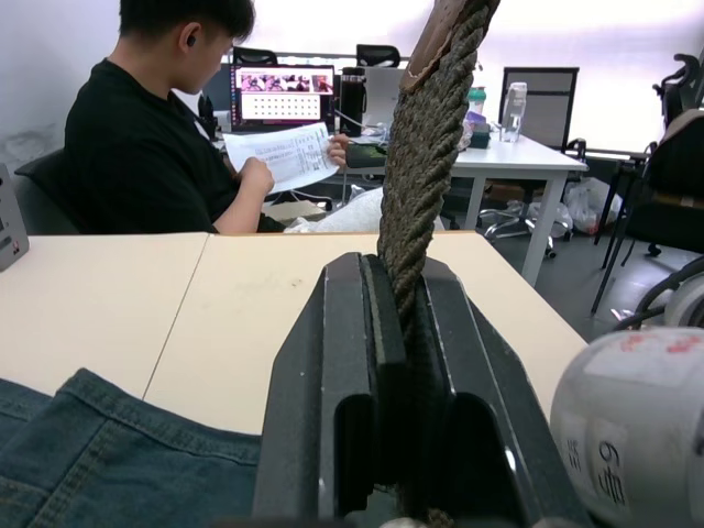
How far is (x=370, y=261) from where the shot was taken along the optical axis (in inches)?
3.20

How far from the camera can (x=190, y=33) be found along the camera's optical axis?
0.822m

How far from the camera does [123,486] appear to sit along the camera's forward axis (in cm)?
25.0

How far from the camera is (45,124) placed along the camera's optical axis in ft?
2.757

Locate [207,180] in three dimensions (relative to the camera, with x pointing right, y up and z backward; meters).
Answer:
(-0.297, 0.170, -0.921)

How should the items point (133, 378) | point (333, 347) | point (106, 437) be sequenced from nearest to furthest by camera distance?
point (333, 347)
point (106, 437)
point (133, 378)

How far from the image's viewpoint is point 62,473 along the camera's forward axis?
242mm

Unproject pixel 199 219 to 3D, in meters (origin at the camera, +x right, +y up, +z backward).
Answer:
(-0.281, 0.079, -0.828)

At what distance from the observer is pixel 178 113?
895 mm

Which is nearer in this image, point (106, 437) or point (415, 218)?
point (415, 218)

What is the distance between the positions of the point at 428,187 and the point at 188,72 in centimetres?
94.6

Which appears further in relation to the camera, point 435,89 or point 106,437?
point 106,437

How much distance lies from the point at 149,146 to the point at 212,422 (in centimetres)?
62.5

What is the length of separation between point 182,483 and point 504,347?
0.262 meters

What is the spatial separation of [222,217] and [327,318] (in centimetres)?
89.6

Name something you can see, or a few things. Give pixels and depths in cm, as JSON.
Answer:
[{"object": "braided belt", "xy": [429, 144], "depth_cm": 7.4}, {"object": "seated person", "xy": [144, 144], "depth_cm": 77.5}]

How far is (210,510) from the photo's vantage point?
0.246 metres

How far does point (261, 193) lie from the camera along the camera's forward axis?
3.310ft
